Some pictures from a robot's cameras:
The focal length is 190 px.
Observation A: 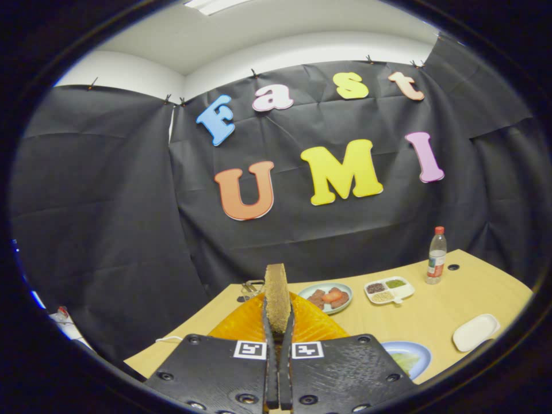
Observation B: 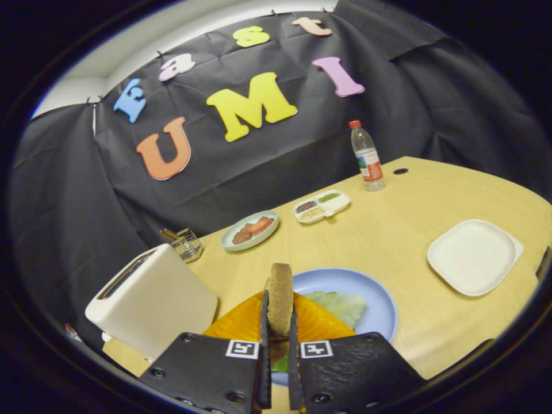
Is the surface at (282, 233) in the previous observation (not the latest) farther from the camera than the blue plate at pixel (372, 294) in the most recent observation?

yes

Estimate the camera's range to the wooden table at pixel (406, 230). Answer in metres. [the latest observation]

~0.276 m

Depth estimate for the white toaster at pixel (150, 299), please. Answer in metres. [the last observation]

~0.162 m

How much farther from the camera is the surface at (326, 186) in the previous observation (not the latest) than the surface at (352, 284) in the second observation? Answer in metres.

0.640 m

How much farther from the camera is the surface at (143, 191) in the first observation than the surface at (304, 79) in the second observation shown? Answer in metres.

0.108 m

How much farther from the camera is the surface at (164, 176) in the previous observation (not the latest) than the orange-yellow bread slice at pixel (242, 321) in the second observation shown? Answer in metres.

0.825 m

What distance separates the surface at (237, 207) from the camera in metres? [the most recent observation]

~0.863 m

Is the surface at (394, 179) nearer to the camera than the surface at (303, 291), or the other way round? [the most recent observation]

the surface at (303, 291)

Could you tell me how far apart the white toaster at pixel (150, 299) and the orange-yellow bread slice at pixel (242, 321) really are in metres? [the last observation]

~0.166 m

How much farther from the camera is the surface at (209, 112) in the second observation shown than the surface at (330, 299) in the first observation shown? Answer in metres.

0.203 m

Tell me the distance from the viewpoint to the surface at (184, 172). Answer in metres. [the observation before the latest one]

~0.959 m

